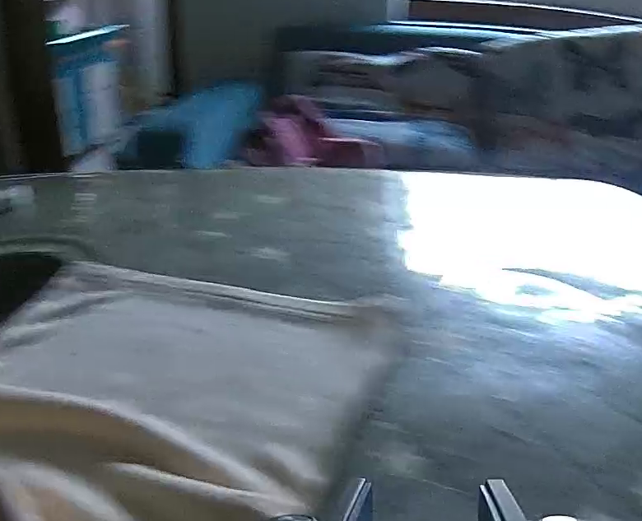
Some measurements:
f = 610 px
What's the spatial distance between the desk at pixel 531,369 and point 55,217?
52 cm
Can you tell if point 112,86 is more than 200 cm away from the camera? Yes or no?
yes
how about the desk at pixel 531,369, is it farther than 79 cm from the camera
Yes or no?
no
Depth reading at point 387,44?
195 cm
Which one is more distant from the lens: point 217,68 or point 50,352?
point 217,68
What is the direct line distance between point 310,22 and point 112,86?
200 cm
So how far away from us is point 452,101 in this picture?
184 cm
